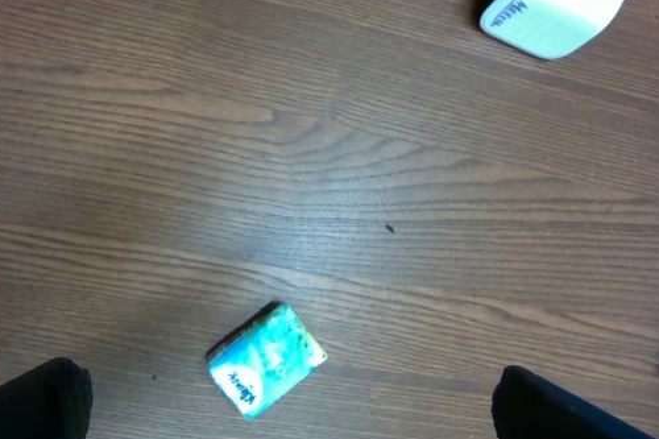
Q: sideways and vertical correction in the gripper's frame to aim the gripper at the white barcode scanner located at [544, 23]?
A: right: 20.8 centimeters, up: 7.4 centimeters
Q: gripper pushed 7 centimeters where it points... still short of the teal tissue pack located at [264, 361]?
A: yes
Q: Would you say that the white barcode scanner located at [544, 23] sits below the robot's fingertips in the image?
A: no
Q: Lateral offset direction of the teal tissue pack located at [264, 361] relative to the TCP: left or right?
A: left
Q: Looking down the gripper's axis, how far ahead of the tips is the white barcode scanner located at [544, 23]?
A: 31.3 centimeters
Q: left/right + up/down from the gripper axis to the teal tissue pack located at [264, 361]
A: left: 1.7 centimeters, down: 14.7 centimeters
